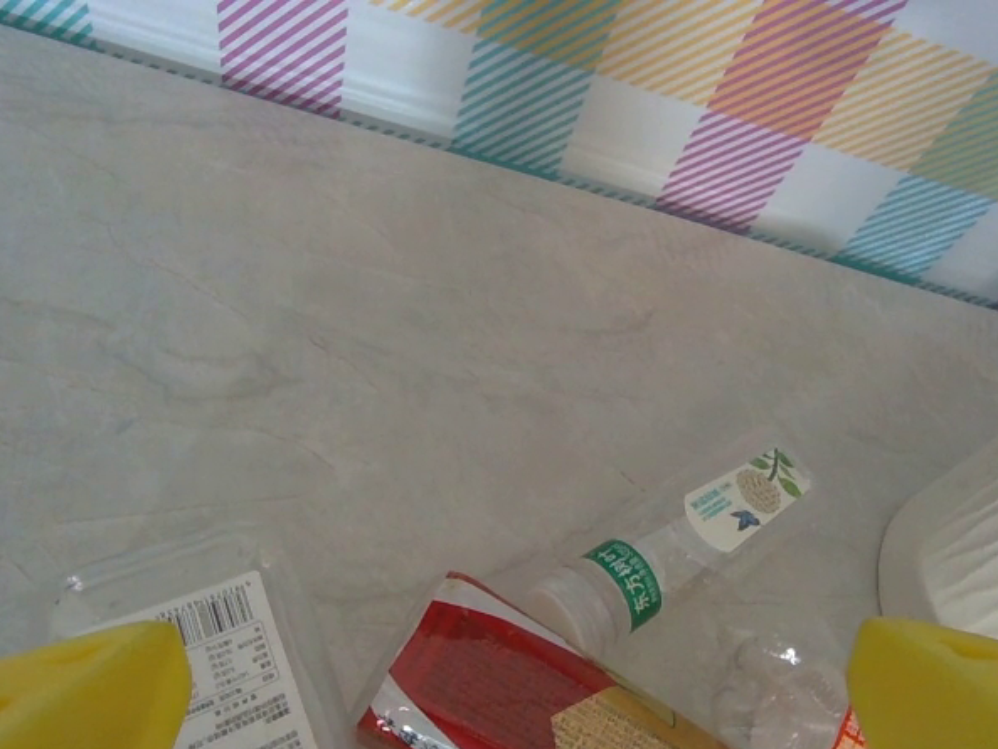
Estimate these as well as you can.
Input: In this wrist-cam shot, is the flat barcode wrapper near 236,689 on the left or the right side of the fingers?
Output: I'm going with left.
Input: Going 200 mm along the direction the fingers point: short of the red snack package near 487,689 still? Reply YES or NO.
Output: NO
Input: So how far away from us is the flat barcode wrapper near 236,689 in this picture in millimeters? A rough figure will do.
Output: The depth is 219 mm.
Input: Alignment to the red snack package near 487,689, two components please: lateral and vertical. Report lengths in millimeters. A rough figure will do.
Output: Shift 9 mm to the left and 115 mm down.
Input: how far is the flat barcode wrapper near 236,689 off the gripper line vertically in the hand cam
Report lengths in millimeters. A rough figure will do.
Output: Should be 108 mm down.
